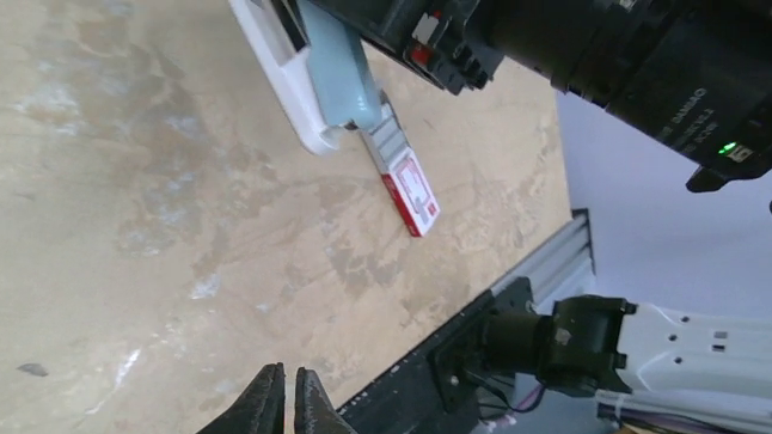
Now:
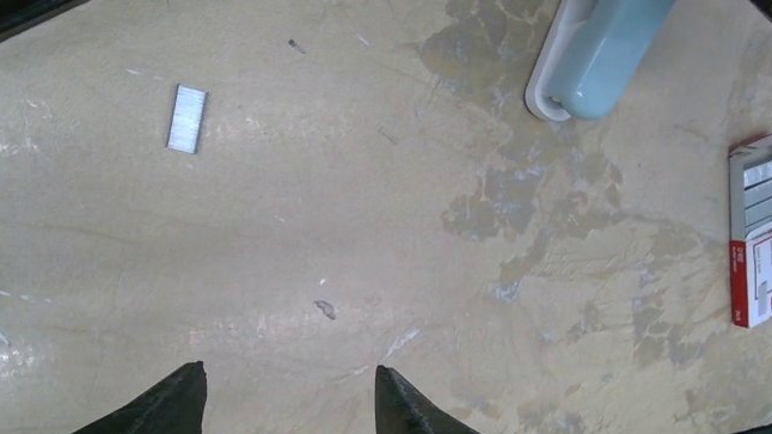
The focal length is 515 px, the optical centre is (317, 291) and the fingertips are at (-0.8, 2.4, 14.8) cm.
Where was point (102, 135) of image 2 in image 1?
out of view
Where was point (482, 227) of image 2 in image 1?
[158, 241]
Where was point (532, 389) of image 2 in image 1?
[270, 354]
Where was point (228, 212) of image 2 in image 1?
out of view
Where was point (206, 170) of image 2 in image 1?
out of view
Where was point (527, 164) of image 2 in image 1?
[177, 174]
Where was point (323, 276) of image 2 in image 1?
[15, 342]
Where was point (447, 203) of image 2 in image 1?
[114, 233]
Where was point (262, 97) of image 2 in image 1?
out of view
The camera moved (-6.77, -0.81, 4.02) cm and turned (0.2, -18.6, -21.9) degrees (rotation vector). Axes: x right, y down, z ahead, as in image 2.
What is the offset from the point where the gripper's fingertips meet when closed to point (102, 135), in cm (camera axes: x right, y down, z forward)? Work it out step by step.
Same point in image 1: out of view, so can't triangulate
Estimated depth ≈ 21.1 cm
Right of the camera = (x - centre x) · depth / focal length = (102 - 317) · 21.1 / 515 = -8.8 cm
Down from the camera = (y - centre y) · depth / focal length = (135 - 291) · 21.1 / 515 = -6.4 cm
From the fingertips = (right, down, depth) - fingertips = (-8.8, -6.4, 21.1) - (-0.8, 2.4, 14.8) = (-8.0, -8.8, 6.3) cm
Would the fingertips close on that exact spot? no
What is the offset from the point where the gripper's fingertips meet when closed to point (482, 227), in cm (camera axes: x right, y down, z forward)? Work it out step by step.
Same point in image 1: (158, 241)
Lens distortion: small
Corrected for the turn = (158, 241) rotated by (-0.2, 18.6, 21.9) degrees = (354, 222)
Disparity in x = 354 - 482 = -128 px
Pixels from centre = 354 - 317 = 37 px
Depth = (focal length · move right - pixels from centre · move ahead) / disparity = (515 · (-6.77) - 37 · 4.02) / (-128) = (-3486.55 - 148.74) / (-128) = -3635.29 / (-128) = 28.4 cm
Right of the camera = (x - centre x) · depth / focal length = (482 - 317) · 28.4 / 515 = 9.1 cm
Down from the camera = (y - centre y) · depth / focal length = (227 - 291) · 28.4 / 515 = -3.5 cm
From the fingertips = (right, down, depth) - fingertips = (9.1, -3.5, 28.4) - (-0.8, 2.4, 14.8) = (9.9, -5.9, 13.6) cm
Would the fingertips close on that exact spot? no
